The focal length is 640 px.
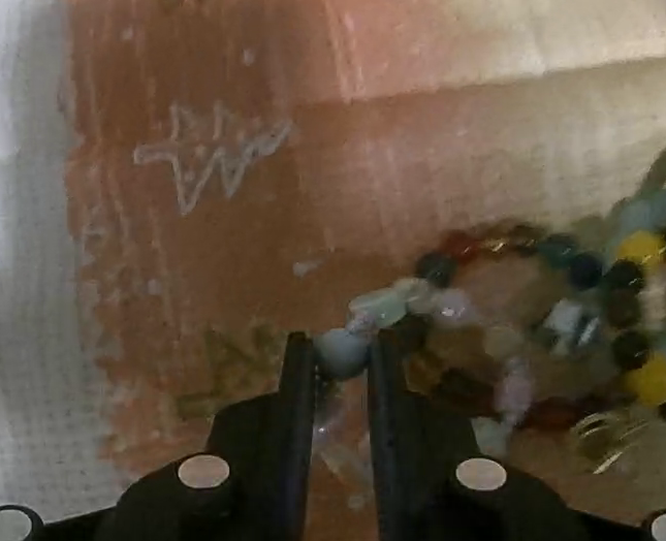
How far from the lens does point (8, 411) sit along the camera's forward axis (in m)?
0.15

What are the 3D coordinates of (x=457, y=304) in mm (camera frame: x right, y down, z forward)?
(32, 9, 159)

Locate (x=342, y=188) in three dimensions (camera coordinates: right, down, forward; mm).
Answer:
(2, -22, 166)

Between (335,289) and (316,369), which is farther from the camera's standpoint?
(335,289)

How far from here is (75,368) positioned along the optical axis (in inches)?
6.05

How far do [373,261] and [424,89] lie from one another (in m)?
0.05

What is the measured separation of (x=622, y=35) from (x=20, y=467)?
219mm

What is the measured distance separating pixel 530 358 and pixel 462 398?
2.1 cm

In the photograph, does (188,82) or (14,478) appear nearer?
(14,478)

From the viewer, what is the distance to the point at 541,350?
0.16 meters

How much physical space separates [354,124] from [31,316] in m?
0.10

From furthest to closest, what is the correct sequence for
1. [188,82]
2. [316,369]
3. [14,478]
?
[188,82]
[14,478]
[316,369]

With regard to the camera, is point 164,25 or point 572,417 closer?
point 572,417

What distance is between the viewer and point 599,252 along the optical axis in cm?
16.4

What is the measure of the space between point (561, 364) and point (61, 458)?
0.13m

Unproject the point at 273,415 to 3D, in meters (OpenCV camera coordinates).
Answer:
(-0.009, 0.023, 0.097)

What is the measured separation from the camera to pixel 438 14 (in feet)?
0.59

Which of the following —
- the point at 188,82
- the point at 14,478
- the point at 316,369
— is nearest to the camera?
the point at 316,369

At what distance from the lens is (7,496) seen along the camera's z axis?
5.73 inches

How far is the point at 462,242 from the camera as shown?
0.16 metres

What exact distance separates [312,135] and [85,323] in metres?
0.08

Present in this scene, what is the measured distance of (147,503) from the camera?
72 mm

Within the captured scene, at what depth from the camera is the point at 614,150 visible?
170 millimetres
